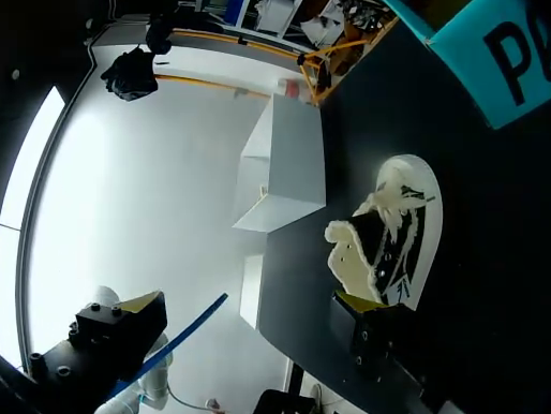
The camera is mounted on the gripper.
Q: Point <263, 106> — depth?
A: Approximately 2.01 m
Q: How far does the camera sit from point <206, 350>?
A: Approximately 1.39 m
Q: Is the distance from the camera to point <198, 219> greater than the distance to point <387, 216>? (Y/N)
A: Y
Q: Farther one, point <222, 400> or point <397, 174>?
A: Point <222, 400>
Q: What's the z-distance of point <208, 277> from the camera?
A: Approximately 1.54 m
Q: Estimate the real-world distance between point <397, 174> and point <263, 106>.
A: Approximately 2.01 m
